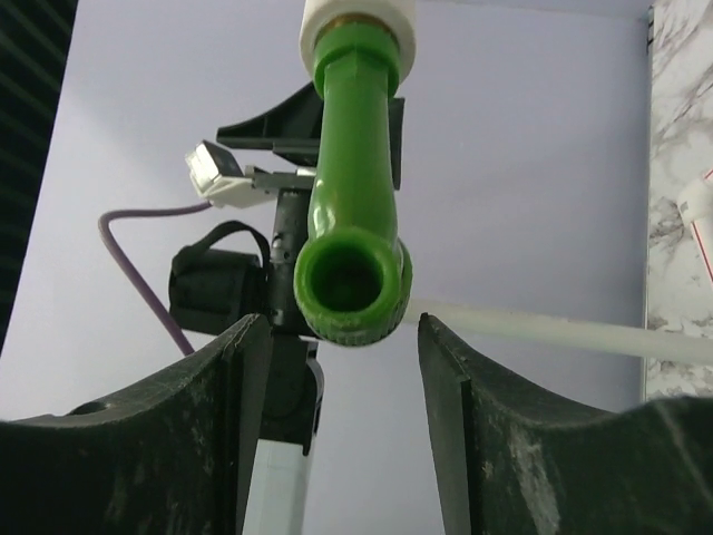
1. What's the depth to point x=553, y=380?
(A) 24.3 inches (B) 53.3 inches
A
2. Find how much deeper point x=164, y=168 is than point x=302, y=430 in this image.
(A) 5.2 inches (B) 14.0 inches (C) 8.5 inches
B
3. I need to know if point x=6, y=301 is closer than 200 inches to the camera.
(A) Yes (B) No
A
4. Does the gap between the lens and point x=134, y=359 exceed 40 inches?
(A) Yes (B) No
B
